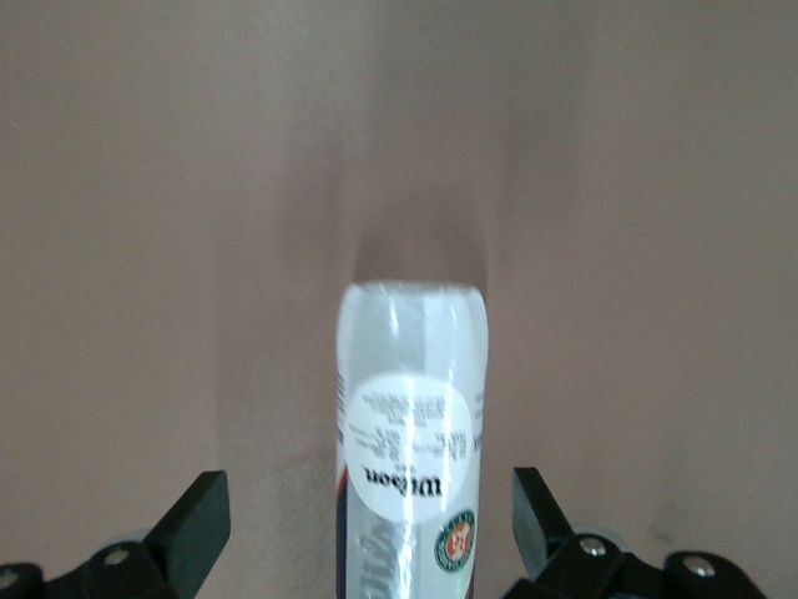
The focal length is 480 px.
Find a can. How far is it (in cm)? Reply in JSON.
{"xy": [412, 350], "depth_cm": 21.2}
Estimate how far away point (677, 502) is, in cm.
31.5
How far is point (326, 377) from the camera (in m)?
0.289
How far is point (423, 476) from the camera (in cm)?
21.2
